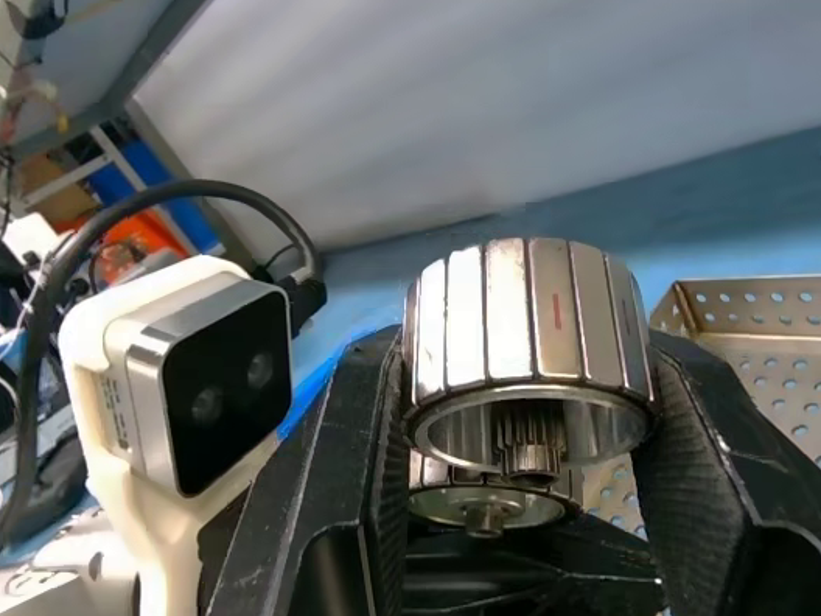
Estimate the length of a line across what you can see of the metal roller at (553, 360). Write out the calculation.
Real size ~ 3.0 cm
Endpoints: (408, 364), (647, 358)
Size in pixels = sqrt((647 - 408)**2 + (364 - 358)**2) = 239 px
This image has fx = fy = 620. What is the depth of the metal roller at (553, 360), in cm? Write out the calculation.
Depth = focal length * real size / size in pixels = 620 * 3.0 / 239 = 7.8 cm
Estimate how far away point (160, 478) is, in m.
0.132
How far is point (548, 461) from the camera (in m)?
0.088
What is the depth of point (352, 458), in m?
0.066
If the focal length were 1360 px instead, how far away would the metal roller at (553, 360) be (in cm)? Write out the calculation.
Depth = focal length * real size / size in pixels = 1360 * 3.0 / 239 = 17.1 cm
